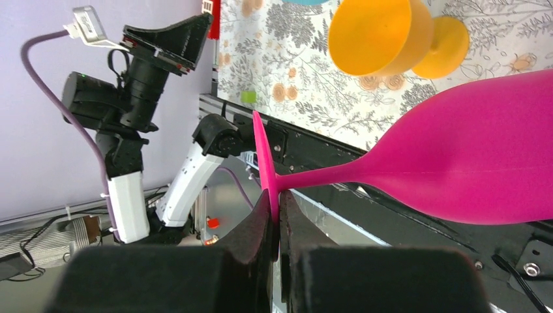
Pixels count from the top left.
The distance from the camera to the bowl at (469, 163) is 114 mm.
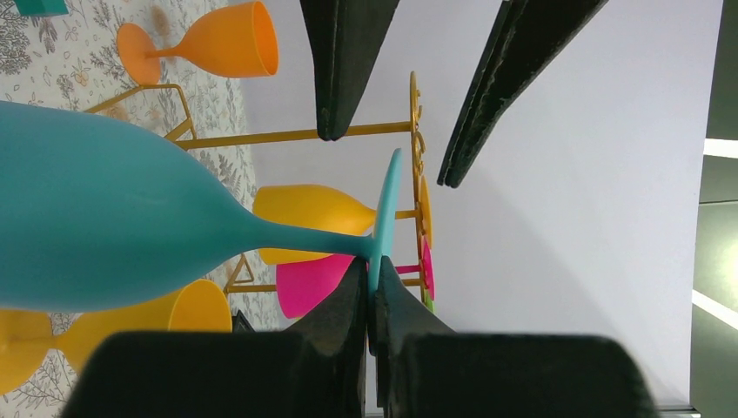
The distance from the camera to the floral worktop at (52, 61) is 349 mm.
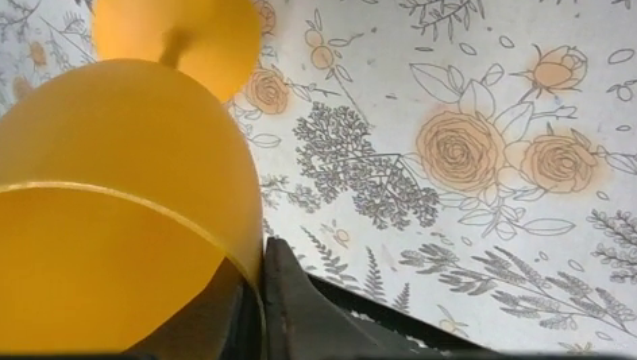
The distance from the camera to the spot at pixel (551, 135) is 241 mm.
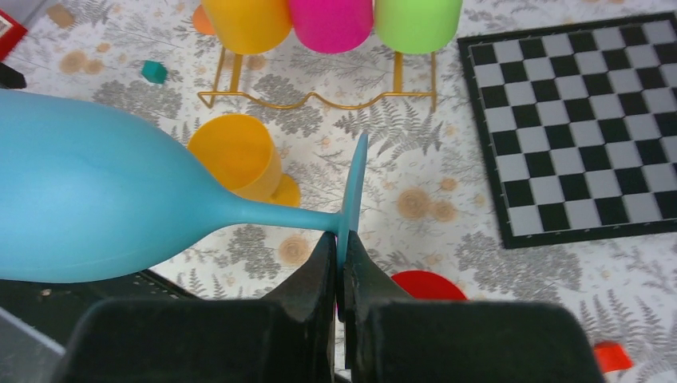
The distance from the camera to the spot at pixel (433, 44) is 321 mm.
